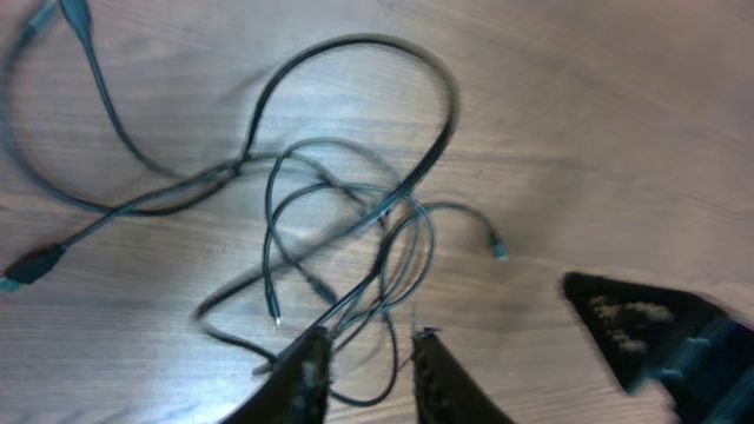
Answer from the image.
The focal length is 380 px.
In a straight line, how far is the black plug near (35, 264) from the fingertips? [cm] 29.3 cm
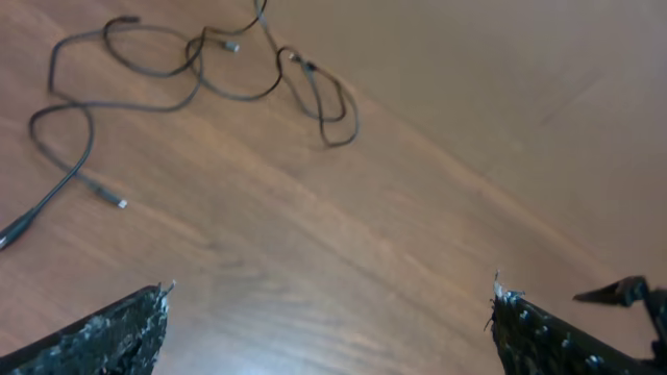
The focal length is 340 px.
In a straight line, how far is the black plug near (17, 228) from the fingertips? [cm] 36.0 cm
